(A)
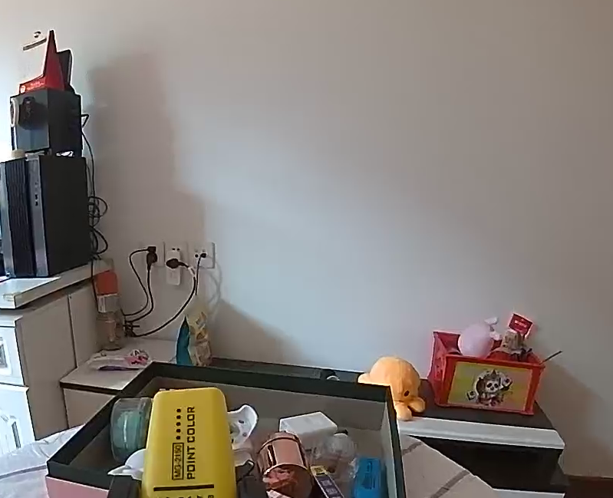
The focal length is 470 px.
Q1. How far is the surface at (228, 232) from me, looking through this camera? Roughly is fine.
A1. 153 cm

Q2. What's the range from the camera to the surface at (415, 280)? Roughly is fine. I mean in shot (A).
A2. 150 cm

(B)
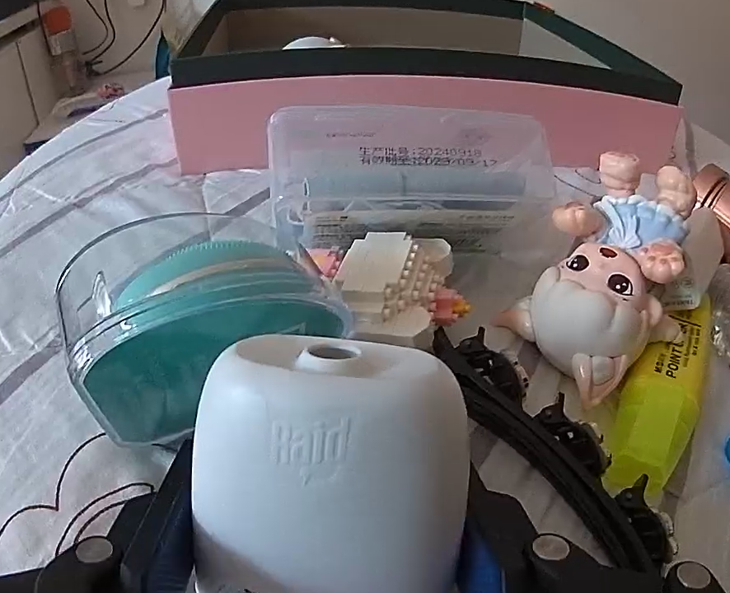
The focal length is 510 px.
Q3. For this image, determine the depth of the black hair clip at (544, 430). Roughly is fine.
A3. 12 cm

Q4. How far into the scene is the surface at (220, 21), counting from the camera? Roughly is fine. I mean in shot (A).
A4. 148 cm

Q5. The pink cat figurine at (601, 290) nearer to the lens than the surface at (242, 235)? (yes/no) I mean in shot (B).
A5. yes

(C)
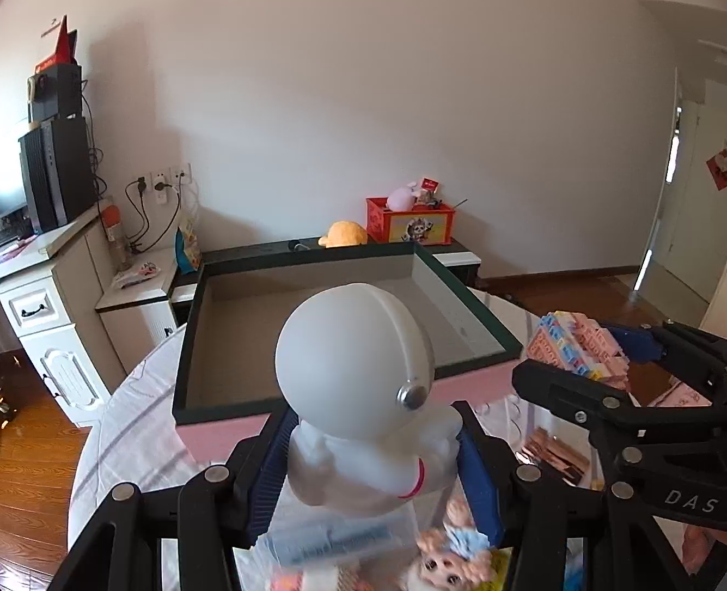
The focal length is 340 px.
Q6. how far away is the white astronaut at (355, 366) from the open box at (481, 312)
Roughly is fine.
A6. 27 cm

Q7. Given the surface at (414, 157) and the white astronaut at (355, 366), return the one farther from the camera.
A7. the surface at (414, 157)

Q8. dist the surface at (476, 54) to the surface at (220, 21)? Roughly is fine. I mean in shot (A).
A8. 84 cm

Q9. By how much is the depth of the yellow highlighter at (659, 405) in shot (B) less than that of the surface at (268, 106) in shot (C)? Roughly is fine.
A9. 101 cm

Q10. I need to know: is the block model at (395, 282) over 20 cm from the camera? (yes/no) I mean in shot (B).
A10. no

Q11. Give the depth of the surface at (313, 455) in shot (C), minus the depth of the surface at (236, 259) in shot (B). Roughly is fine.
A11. -3 cm

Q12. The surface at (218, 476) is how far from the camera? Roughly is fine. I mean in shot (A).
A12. 10 cm

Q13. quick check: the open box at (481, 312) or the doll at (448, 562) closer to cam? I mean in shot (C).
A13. the doll

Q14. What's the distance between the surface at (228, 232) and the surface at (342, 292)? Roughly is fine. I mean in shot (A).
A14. 42 cm

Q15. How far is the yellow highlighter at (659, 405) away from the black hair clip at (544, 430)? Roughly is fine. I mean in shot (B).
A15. 4 cm

